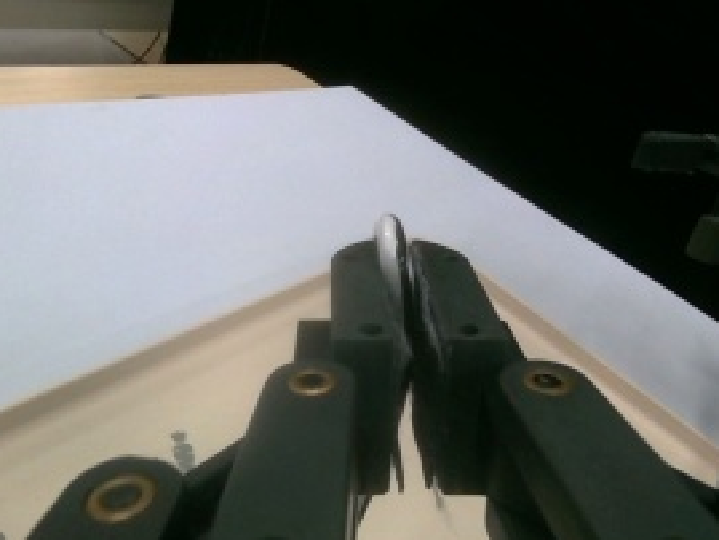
the surface at (624,217) depth value: 112.6 cm
the surface at (455,506) depth value: 26.5 cm
the surface at (525,431) depth value: 6.5 cm
the surface at (185,386) depth value: 25.9 cm
